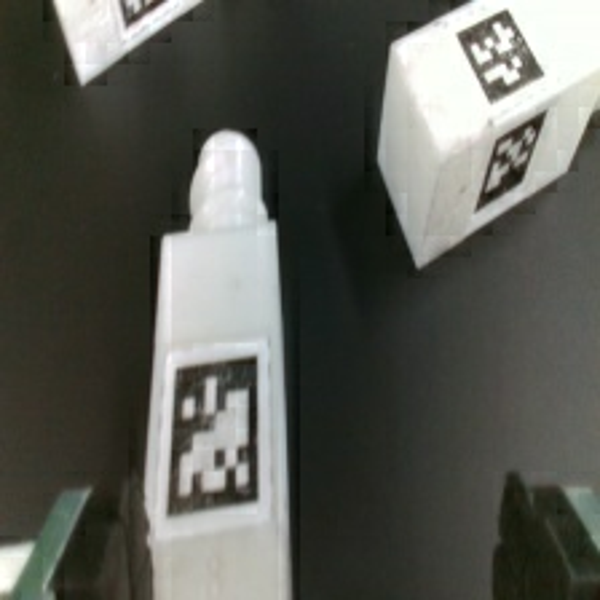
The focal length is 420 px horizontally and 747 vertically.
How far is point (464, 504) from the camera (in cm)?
12.1
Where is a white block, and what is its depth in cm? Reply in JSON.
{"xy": [488, 103], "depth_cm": 12.7}
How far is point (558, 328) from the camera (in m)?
0.138
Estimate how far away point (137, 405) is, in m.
0.134
